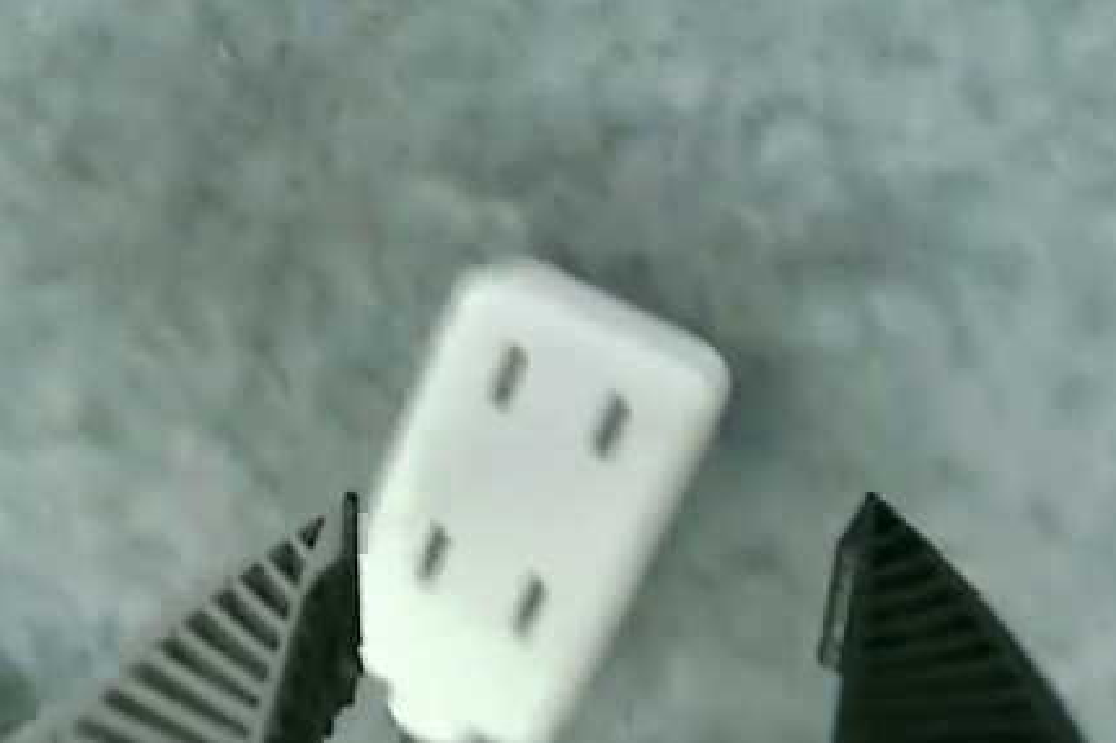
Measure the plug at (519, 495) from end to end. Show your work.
Real size ≈ 5.7 cm
Endpoints: (407, 731), (614, 299)
Size in the image = √((614 - 407)² + (731 - 299)²) = 479 px
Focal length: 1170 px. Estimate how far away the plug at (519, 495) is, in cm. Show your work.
Depth = focal length · real size / size in the image = 1170 · 5.7 / 479 = 13.9 cm
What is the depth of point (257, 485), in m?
0.16
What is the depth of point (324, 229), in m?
0.15
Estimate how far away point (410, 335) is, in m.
0.15
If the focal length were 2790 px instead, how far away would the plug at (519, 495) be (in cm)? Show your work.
Depth = focal length · real size / size in the image = 2790 · 5.7 / 479 = 33.2 cm
